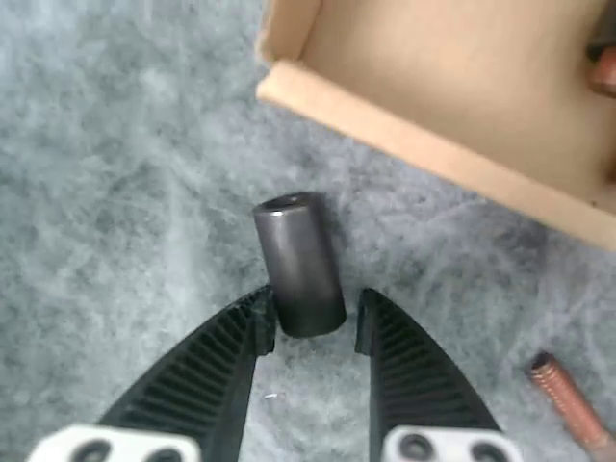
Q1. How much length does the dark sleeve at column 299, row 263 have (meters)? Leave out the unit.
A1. 0.040

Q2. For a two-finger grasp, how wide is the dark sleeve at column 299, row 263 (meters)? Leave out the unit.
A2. 0.020

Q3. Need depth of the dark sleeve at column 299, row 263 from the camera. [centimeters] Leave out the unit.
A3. 11.4

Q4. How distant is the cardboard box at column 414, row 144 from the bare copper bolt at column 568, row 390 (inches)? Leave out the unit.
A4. 3.9

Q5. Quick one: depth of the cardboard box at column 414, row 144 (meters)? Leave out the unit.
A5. 0.082

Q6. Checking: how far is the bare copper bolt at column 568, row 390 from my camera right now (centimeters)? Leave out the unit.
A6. 13.0

